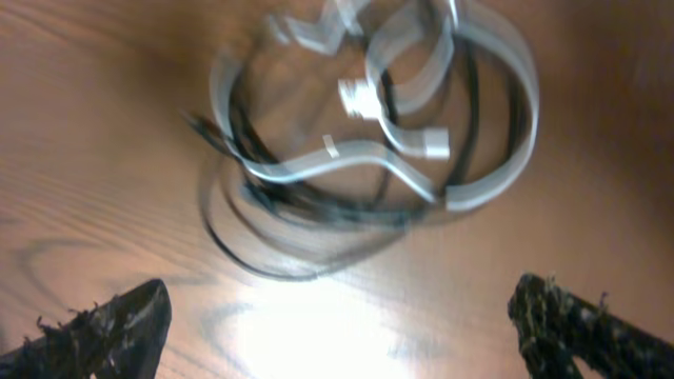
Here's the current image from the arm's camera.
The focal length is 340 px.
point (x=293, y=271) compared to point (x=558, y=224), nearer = point (x=558, y=224)
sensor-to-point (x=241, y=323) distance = 28.3 cm
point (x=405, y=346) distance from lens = 25.5 cm
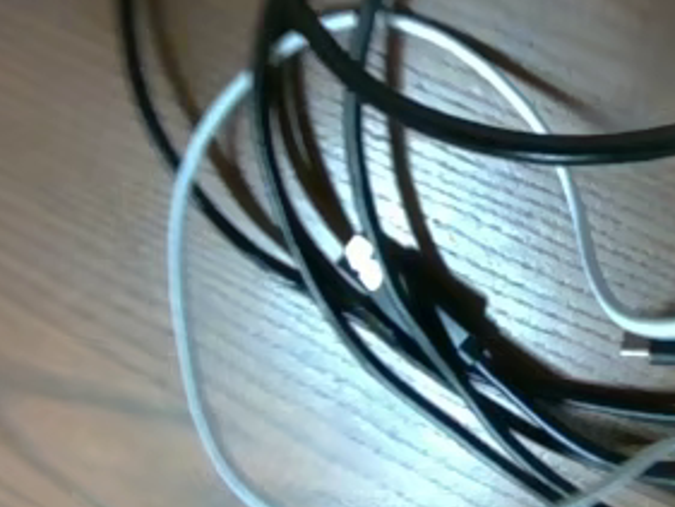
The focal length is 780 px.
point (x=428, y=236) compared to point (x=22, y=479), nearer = point (x=428, y=236)
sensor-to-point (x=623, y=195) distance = 18.1 cm
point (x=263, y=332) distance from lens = 24.1 cm
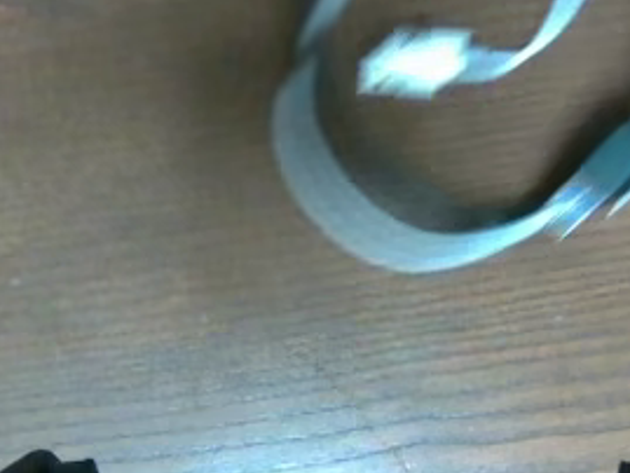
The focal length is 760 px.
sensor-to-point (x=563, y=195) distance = 25.3 cm
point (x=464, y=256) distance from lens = 25.0 cm
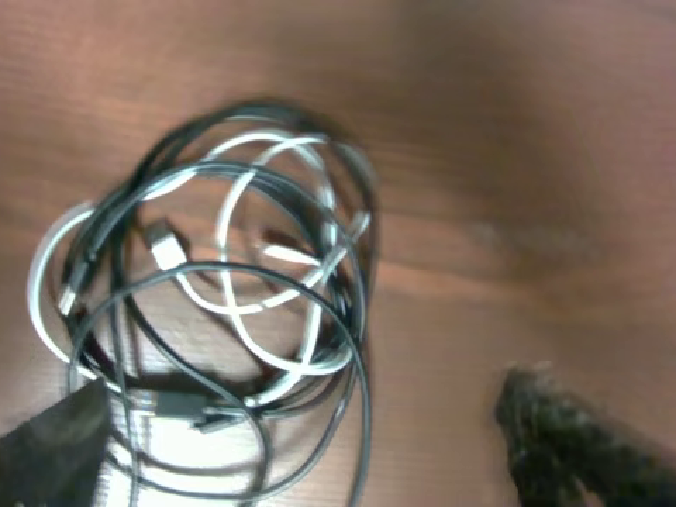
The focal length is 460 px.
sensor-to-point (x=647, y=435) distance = 30.2 cm
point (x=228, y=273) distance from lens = 24.3 cm
